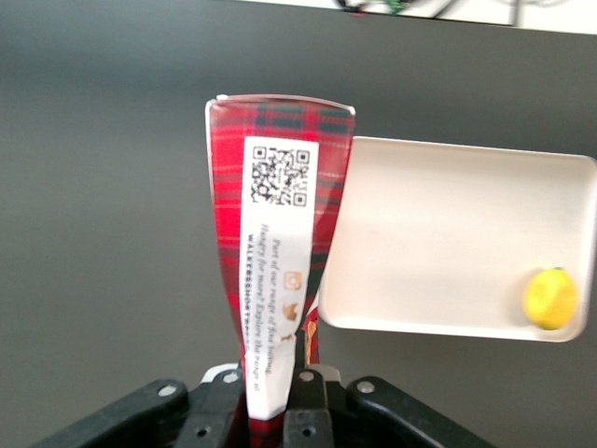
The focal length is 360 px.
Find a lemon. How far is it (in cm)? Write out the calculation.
Location: (551, 299)
Edges: (529, 318), (573, 281)
Apparent size = √((573 − 529)² + (318 − 281)²) = 57 px
Actual size ≈ 7.5 cm
Depth = focal length × actual size ÷ apparent size = 360 × 7.5 ÷ 57 = 47.4 cm
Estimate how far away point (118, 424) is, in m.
0.09
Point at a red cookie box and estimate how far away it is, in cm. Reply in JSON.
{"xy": [275, 243], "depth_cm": 9.7}
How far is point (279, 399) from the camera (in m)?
0.10
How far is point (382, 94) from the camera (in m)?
0.50
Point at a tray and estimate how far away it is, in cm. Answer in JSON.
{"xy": [448, 234], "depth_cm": 50.8}
